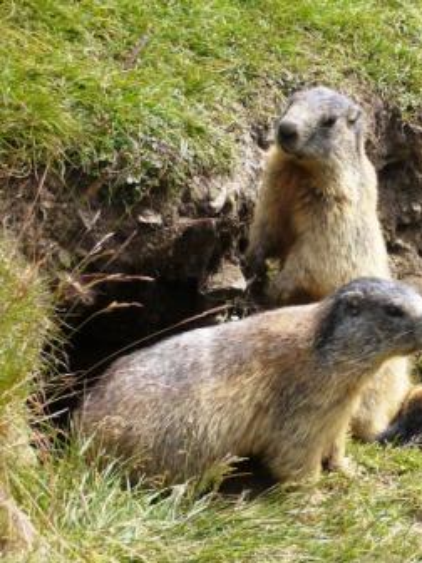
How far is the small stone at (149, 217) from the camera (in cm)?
320.0
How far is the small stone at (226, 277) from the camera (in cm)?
325.0
